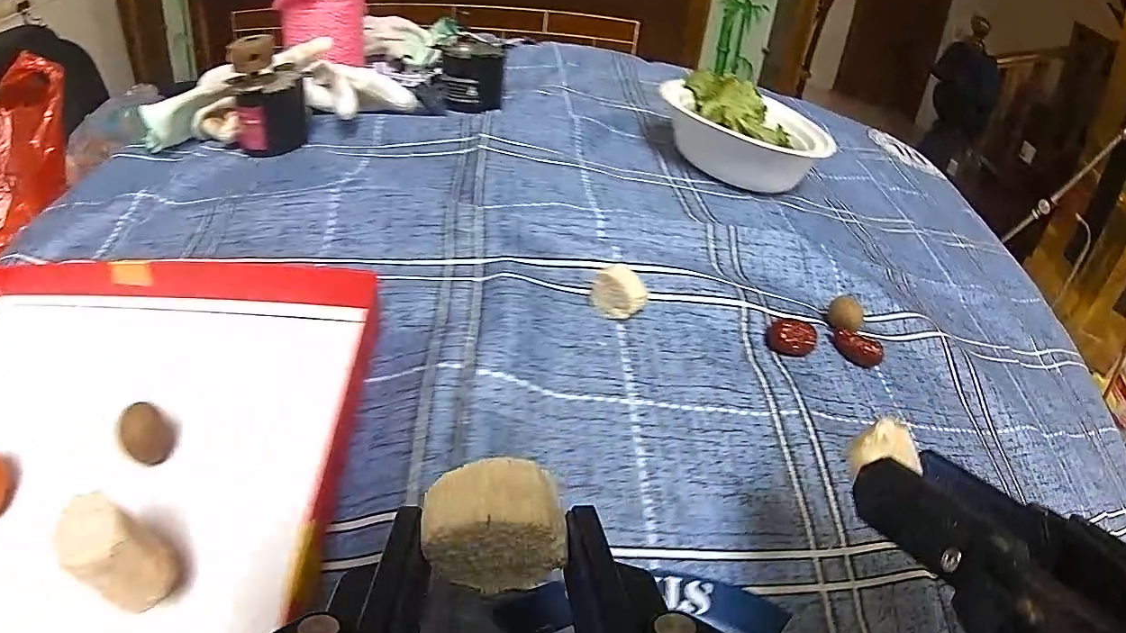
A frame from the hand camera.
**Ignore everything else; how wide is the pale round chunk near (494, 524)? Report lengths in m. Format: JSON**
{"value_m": 0.029}

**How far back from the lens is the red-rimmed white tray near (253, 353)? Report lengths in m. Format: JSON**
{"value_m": 0.227}

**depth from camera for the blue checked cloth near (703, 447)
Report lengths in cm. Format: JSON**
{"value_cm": 21.5}

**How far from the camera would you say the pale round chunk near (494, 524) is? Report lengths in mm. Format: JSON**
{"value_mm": 103}

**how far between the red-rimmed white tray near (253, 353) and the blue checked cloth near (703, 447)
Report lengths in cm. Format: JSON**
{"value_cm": 19.5}

